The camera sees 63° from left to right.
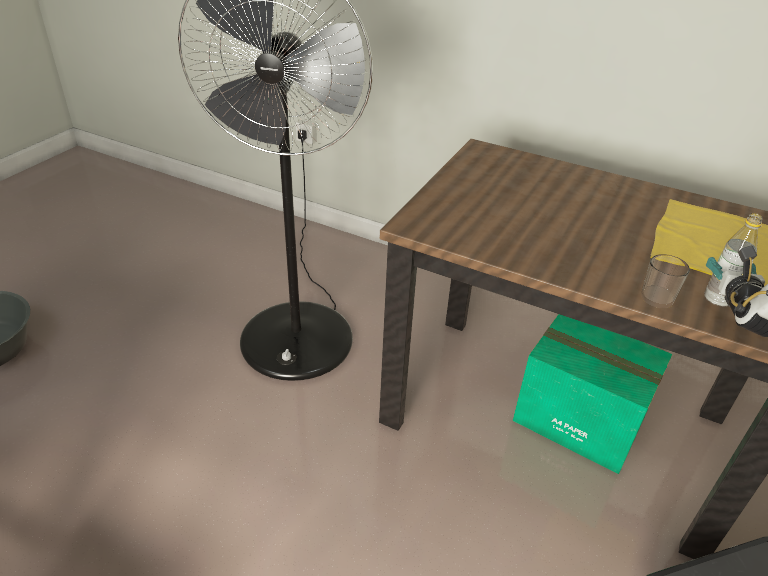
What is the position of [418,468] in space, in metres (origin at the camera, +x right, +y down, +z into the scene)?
(0.105, 0.548, 1.909)

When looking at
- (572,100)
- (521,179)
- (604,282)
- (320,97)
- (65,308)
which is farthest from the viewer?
(65,308)

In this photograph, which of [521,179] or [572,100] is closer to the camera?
[521,179]

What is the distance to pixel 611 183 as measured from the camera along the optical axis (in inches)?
71.22

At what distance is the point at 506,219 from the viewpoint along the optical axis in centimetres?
163.1

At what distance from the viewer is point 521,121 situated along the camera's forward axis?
225.5 cm

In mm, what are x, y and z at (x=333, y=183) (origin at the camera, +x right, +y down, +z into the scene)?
(-227, -469, 2819)

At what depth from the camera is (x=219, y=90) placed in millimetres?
1695

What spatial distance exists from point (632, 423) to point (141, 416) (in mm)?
1508

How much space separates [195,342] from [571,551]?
4.713ft

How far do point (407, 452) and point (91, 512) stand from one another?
91.8cm

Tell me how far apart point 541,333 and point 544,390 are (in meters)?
0.529

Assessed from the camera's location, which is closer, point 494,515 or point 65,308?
point 494,515

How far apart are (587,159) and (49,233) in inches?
90.96

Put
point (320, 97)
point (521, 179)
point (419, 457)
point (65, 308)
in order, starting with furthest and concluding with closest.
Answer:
point (65, 308), point (419, 457), point (521, 179), point (320, 97)

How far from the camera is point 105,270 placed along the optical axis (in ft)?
8.608

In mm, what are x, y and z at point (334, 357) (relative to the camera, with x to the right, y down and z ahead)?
(-175, 246, 2227)

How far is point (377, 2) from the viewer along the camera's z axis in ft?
7.434

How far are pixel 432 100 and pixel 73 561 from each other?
6.179 feet

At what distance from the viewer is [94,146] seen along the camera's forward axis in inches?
135.90

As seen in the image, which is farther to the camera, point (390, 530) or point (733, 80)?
point (733, 80)

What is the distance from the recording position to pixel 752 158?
1970mm

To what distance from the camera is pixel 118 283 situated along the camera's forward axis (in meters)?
2.559
